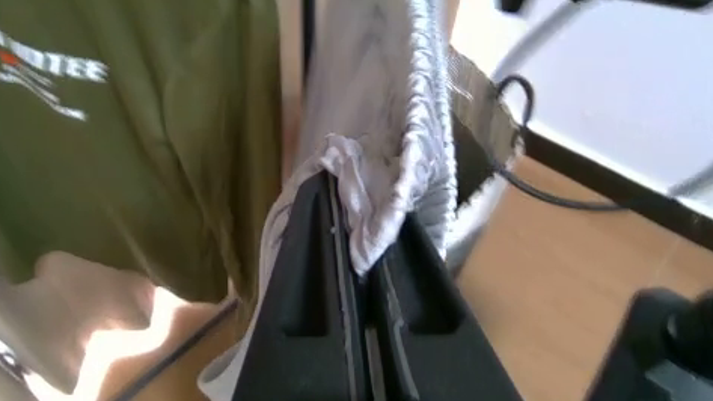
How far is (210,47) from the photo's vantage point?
1.204 feet

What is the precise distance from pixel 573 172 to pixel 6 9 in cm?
137.0

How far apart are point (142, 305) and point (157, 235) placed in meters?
0.489

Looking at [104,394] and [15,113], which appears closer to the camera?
[15,113]

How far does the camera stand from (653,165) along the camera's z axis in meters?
1.297

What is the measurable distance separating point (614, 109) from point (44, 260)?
1288 millimetres

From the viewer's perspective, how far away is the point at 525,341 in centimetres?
111.8

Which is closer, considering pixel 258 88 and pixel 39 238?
pixel 258 88

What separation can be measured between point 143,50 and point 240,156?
0.120 meters

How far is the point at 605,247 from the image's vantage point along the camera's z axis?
1.308 m

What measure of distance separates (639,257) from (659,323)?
2.656ft

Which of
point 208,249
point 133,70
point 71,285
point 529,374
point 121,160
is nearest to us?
point 133,70

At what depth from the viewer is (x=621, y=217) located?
138.4 cm

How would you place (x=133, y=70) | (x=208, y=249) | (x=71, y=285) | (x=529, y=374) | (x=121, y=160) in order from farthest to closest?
(x=529, y=374) > (x=71, y=285) > (x=208, y=249) > (x=121, y=160) > (x=133, y=70)

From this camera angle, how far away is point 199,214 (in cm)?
51.9

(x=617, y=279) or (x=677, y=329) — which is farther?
(x=617, y=279)

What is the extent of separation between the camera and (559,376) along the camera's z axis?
1.073 m

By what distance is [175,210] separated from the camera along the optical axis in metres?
0.521

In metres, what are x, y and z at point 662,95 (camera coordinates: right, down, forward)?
(0.694, -0.240, 1.195)

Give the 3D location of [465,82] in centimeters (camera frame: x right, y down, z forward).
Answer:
(22.9, -25.6, 109.4)

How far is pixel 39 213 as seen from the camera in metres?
0.584

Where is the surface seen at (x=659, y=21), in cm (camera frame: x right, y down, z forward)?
(64.4, -38.3, 112.1)

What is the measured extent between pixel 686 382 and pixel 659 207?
2.993 feet
